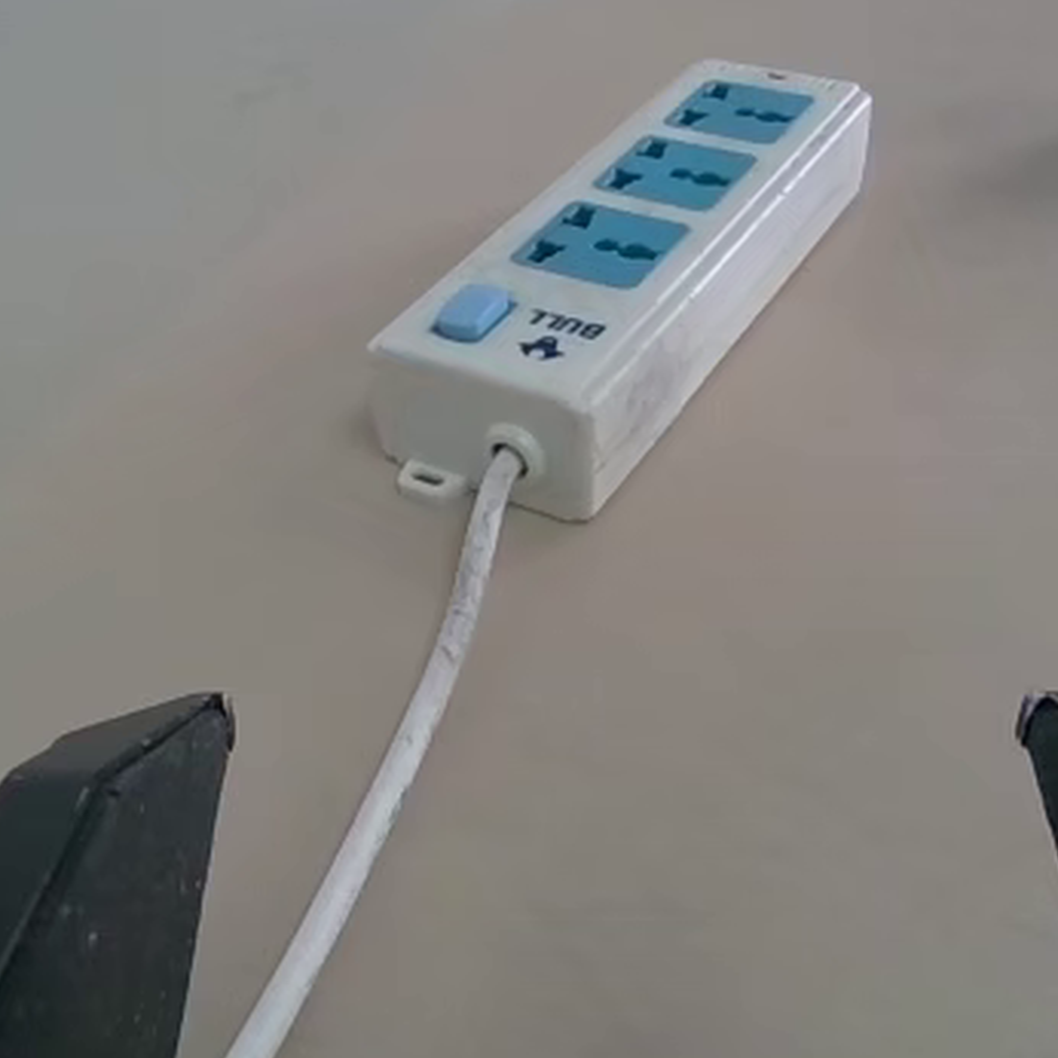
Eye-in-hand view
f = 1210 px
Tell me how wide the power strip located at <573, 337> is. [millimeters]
The real-world width of the power strip located at <573, 337> is close to 60 millimeters.

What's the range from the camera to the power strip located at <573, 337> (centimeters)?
Looking through the camera, the power strip located at <573, 337> is about 24.9 centimeters away.

